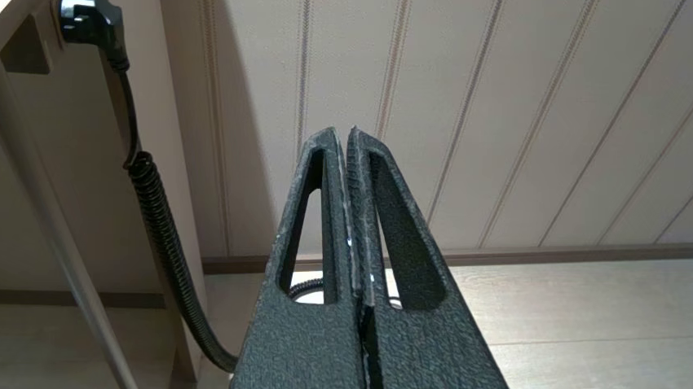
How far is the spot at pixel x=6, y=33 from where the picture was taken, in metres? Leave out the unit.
0.266
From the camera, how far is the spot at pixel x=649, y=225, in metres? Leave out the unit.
1.147
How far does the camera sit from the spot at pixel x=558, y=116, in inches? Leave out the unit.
34.0
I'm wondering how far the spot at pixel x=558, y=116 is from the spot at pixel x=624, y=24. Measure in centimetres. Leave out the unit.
17.2
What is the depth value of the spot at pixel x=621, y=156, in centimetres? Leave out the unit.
96.0
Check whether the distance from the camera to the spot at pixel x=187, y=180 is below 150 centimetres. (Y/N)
Y
